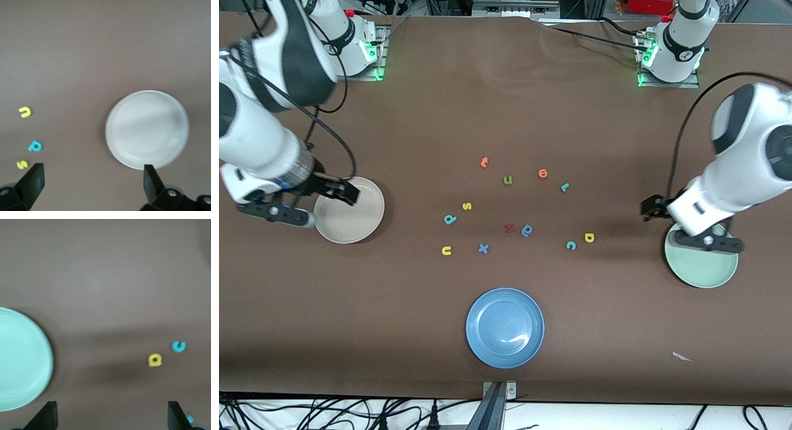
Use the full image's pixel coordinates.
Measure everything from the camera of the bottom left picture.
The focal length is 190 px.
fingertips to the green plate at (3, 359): 32.0 cm
